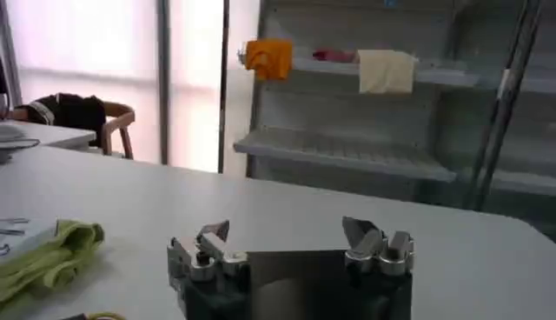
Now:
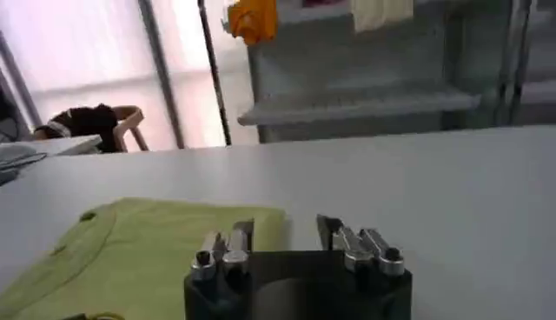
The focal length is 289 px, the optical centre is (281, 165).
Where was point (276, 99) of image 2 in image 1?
[272, 133]
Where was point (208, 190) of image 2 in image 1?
[213, 221]
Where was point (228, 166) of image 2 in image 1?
[230, 198]
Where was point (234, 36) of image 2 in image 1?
[248, 68]
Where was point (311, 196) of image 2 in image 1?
[313, 247]
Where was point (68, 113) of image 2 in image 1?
[56, 98]
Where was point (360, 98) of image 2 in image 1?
[350, 151]
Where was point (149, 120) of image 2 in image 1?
[139, 123]
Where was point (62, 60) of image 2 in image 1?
[64, 44]
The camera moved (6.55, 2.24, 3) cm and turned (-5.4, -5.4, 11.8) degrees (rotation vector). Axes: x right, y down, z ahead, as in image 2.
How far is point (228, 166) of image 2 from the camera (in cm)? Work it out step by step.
Match in image 1: (230, 198)
Lens distortion: small
Corrected for the turn = (230, 198) rotated by (5.4, 5.4, -11.8) degrees = (263, 177)
Shift in x = 263 - 228 = 35 px
Pixels from centre = 263 - 281 = -18 px
Depth = (focal length * move right - pixels from centre * move ahead) / shift = (289 * 6.55 - (-18) * 3) / 35 = (1892.95 - (-54)) / 35 = 1946.95 / 35 = 55.6 cm
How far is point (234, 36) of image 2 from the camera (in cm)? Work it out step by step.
Match in image 1: (248, 68)
Lens distortion: small
Corrected for the turn = (248, 68) rotated by (5.4, 5.4, -11.8) degrees = (252, 44)
Shift in x = 252 - 234 = 18 px
Pixels from centre = 252 - 281 = -29 px
Depth = (focal length * move right - pixels from centre * move ahead) / shift = (289 * 6.55 - (-29) * 3) / 18 = (1892.95 - (-87)) / 18 = 1979.95 / 18 = 110.0 cm
